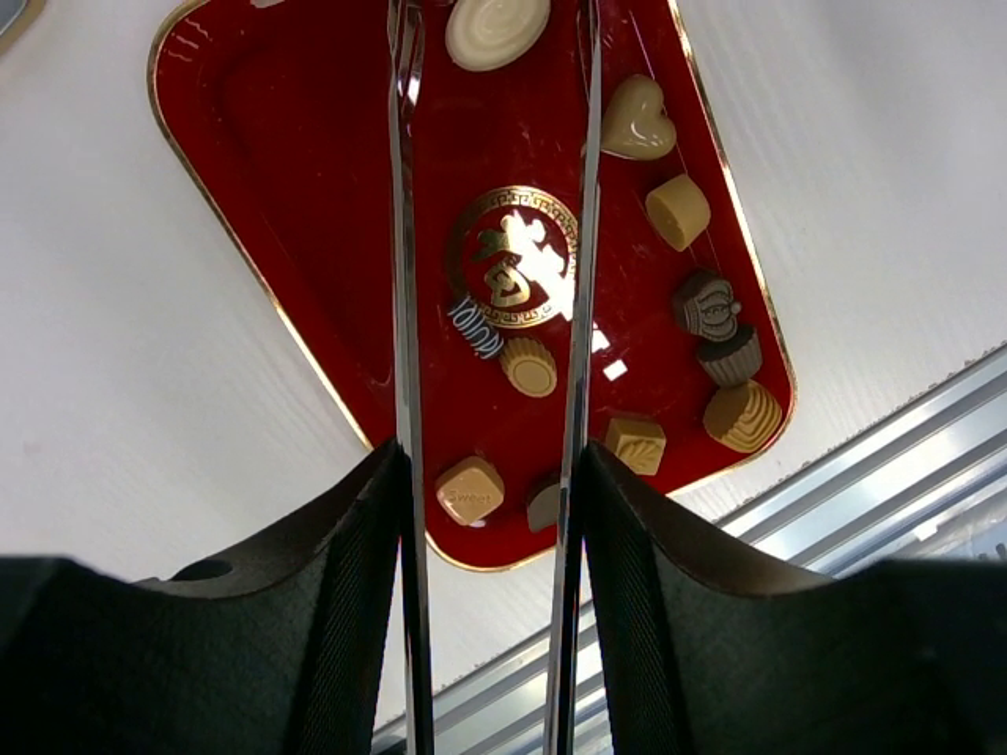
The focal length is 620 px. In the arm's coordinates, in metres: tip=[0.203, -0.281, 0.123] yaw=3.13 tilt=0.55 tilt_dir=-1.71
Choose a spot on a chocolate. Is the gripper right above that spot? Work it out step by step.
Chocolate: pixel (704, 305)
Where the gripper would land: (473, 342)
Error right in the picture ≈ 0.090 m
Error up in the picture ≈ 0.015 m
Picture right, in the arm's axes = (cos(yaw), sin(yaw)) = (cos(3.13), sin(3.13)) = (-1.000, 0.012)
Picture up, in the arm's axes = (-sin(yaw), cos(yaw)) = (-0.012, -1.000)
Move = error right × picture right + error up × picture up = 0.090 × (-1.000, 0.012) + 0.015 × (-0.012, -1.000) = (-0.090, -0.014) m
New position = tip + move = (0.203, -0.281) + (-0.090, -0.014) = (0.113, -0.295) m
Distance to move = √((-0.090)² + (-0.014)²) = 0.091 m
Lined up (within 0.02 m)? 0.091 ≥ 0.02, so no
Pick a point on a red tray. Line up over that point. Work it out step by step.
Red tray: pixel (271, 95)
Where the gripper would land: (473, 342)
Error right in the picture ≈ -0.069 m
Error up in the picture ≈ 0.090 m
Picture right, in the arm's axes = (cos(yaw), sin(yaw)) = (cos(3.13), sin(3.13)) = (-1.000, 0.012)
Picture up, in the arm's axes = (-sin(yaw), cos(yaw)) = (-0.012, -1.000)
Move = error right × picture right + error up × picture up = -0.069 × (-1.000, 0.012) + 0.090 × (-0.012, -1.000) = (0.068, -0.091) m
New position = tip + move = (0.203, -0.281) + (0.068, -0.091) = (0.271, -0.372) m
Distance to move = √(0.068² + (-0.091)²) = 0.114 m
Lined up before moving (within 0.02 m)? 0.114 ≥ 0.02, so no
